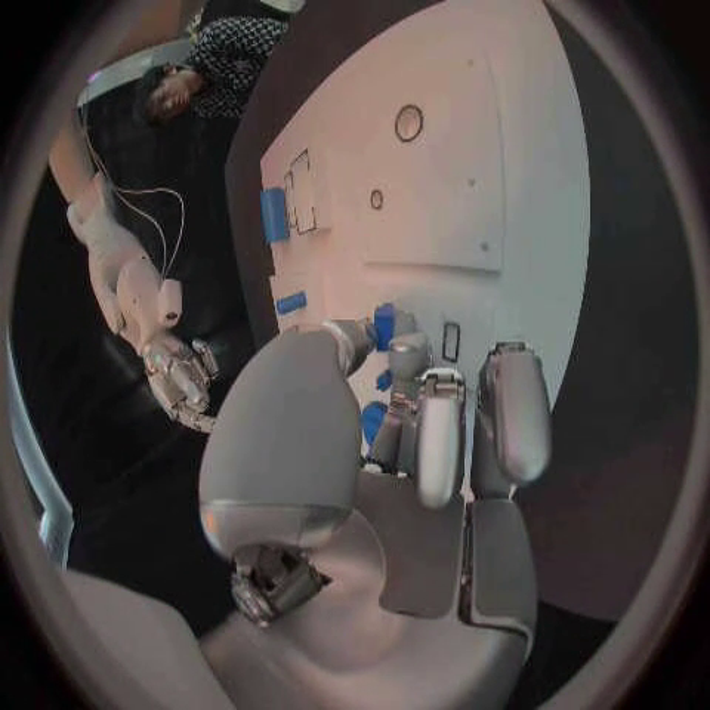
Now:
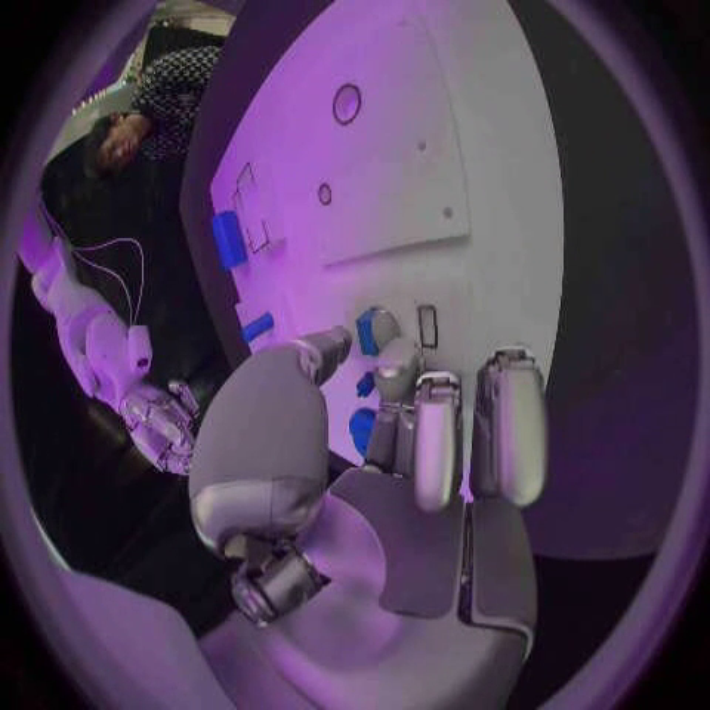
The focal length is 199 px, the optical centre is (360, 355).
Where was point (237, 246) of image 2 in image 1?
[281, 223]
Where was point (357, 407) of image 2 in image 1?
[373, 399]
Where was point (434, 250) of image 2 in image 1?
[467, 276]
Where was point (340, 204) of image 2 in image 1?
[390, 213]
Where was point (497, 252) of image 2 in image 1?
[522, 292]
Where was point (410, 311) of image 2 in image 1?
[437, 324]
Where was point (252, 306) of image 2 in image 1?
[286, 282]
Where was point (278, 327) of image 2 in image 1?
[310, 307]
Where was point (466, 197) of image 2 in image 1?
[502, 237]
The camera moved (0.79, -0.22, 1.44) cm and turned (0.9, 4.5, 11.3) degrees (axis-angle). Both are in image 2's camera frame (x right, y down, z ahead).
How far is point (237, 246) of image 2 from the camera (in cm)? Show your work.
Same point in image 1: (281, 223)
Lens distortion: too large to triangulate
Estimated depth ~ 21.3 cm
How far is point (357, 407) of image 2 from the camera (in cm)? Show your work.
Same point in image 1: (373, 399)
Lens distortion: too large to triangulate
Estimated depth ~ 22.0 cm
